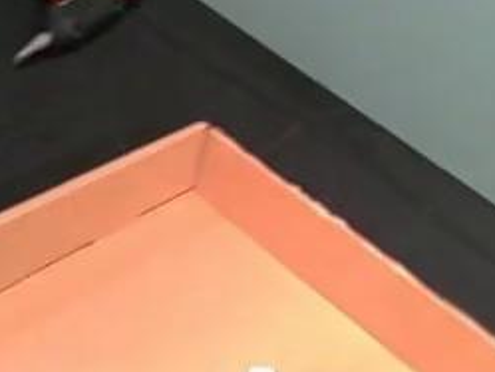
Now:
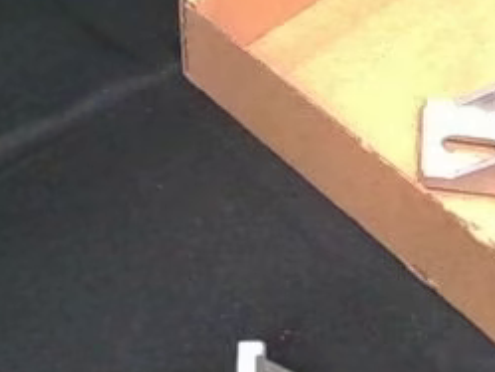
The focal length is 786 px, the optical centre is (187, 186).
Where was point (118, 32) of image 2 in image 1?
out of view
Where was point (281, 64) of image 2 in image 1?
out of view
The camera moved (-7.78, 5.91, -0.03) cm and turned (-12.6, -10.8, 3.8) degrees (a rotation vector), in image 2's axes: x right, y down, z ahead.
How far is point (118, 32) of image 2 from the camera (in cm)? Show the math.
Match in image 1: out of view, so can't triangulate
Depth ~ 31.5 cm
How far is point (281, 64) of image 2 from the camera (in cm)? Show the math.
Match in image 1: out of view, so can't triangulate
Depth ~ 30.2 cm
